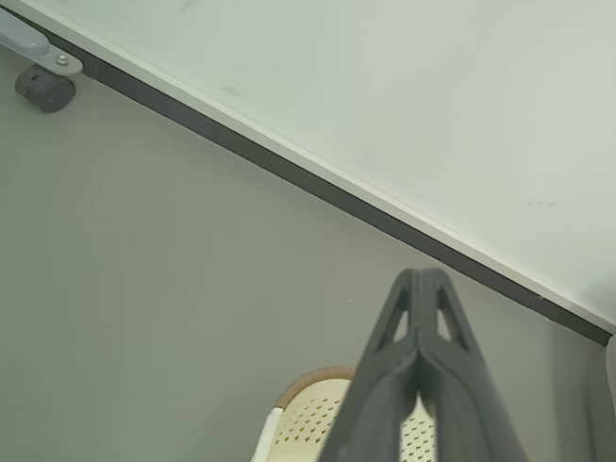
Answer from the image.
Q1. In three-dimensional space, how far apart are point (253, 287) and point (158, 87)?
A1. approx. 33.3 centimeters

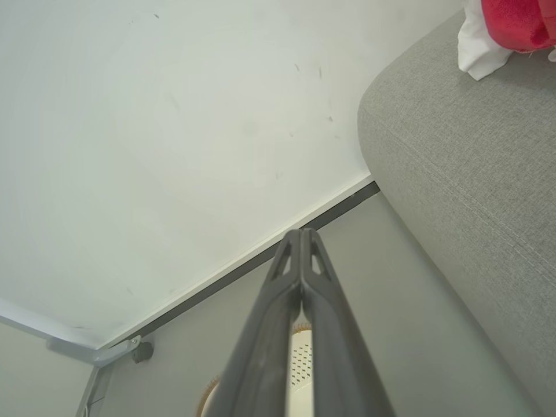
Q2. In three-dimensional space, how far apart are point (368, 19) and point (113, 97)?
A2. approx. 49.9 centimeters

